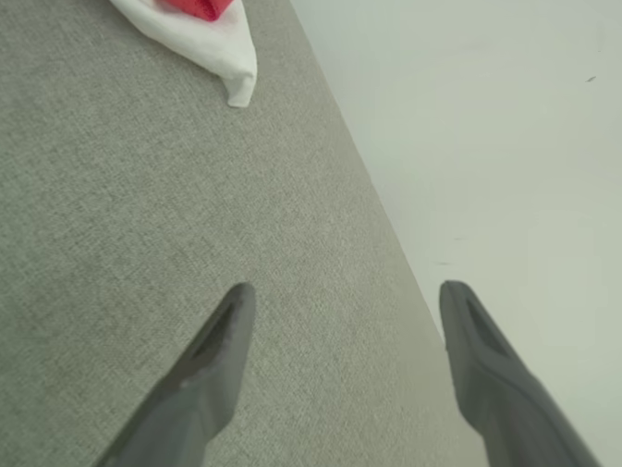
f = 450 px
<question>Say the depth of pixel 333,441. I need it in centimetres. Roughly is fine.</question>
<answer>24 centimetres</answer>
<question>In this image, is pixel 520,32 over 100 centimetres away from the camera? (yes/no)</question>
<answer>no</answer>
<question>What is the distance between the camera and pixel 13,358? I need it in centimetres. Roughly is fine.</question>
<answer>13 centimetres</answer>
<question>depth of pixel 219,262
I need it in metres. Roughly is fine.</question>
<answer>0.21 metres</answer>
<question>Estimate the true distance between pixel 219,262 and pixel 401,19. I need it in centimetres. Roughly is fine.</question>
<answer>48 centimetres</answer>
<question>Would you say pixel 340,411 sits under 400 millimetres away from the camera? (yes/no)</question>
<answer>yes</answer>
